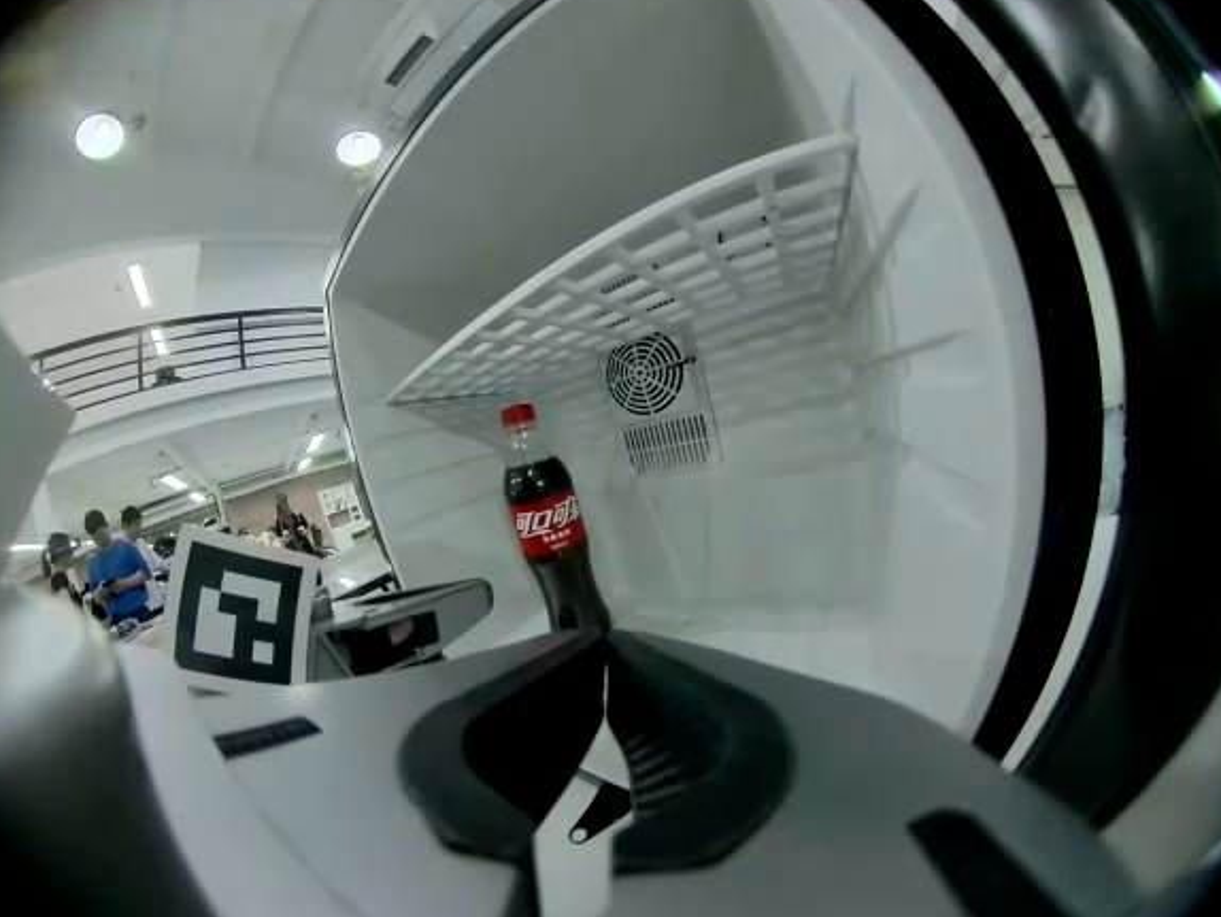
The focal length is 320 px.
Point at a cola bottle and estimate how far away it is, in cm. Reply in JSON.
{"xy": [547, 513], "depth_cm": 26.6}
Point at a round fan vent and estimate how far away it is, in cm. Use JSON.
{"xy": [645, 371], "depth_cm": 29.2}
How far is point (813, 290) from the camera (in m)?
0.21
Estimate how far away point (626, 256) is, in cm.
13.5
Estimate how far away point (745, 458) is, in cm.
28.0
